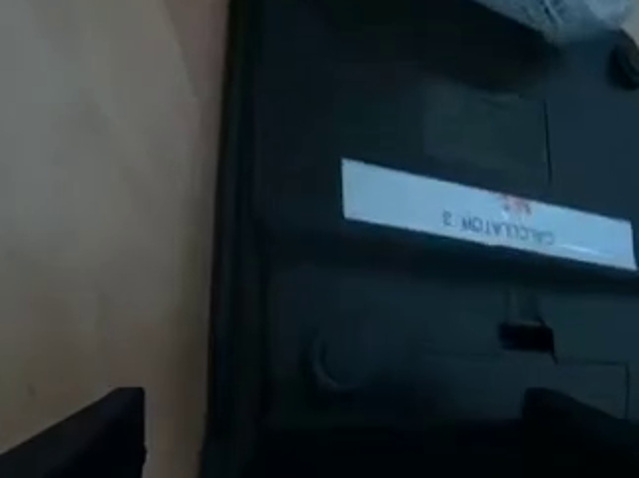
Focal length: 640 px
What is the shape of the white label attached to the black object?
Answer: A long, narrow rectangle
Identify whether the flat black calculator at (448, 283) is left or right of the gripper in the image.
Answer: Right, judging by the image.
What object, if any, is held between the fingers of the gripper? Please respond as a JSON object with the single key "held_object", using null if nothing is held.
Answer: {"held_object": null}
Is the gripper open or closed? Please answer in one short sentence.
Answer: The gripper is open.
